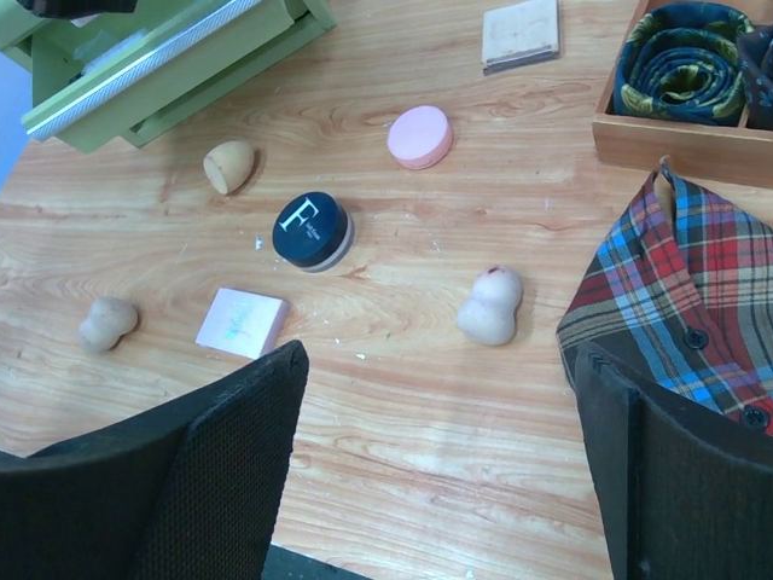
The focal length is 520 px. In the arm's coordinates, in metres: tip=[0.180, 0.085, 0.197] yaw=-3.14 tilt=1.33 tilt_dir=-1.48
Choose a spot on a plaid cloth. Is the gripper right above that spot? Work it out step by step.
Plaid cloth: pixel (736, 317)
Where the gripper would land: (558, 449)
Gap right in the picture ≈ 0.110 m
Gap up in the picture ≈ 0.069 m
Picture right, in the arm's axes = (cos(yaw), sin(yaw)) = (cos(-3.14), sin(-3.14)) = (-1.000, -0.002)
Picture up, in the arm's axes = (-sin(yaw), cos(yaw)) = (0.002, -1.000)
Move = gap right * picture right + gap up * picture up = 0.110 * (-1.000, -0.002) + 0.069 * (0.002, -1.000) = (-0.110, -0.069) m
Goal = tip + move = (0.180, 0.085) + (-0.110, -0.069) = (0.070, 0.016) m
Length of the move = sqrt((-0.110)^2 + (-0.069)^2) = 0.130 m
Lined up (within 0.02 m)? 0.130 >= 0.02, so no
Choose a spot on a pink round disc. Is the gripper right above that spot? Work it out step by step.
Pink round disc: pixel (419, 141)
Where the gripper would land: (558, 449)
Gap right in the picture ≈ -0.093 m
Gap up in the picture ≈ 0.245 m
Picture right, in the arm's axes = (cos(yaw), sin(yaw)) = (cos(-3.14), sin(-3.14)) = (-1.000, -0.002)
Picture up, in the arm's axes = (-sin(yaw), cos(yaw)) = (0.002, -1.000)
Move = gap right * picture right + gap up * picture up = -0.093 * (-1.000, -0.002) + 0.245 * (0.002, -1.000) = (0.093, -0.245) m
Goal = tip + move = (0.180, 0.085) + (0.093, -0.245) = (0.273, -0.160) m
Length of the move = sqrt(0.093^2 + (-0.245)^2) = 0.262 m
Lined up (within 0.02 m)? 0.262 >= 0.02, so no
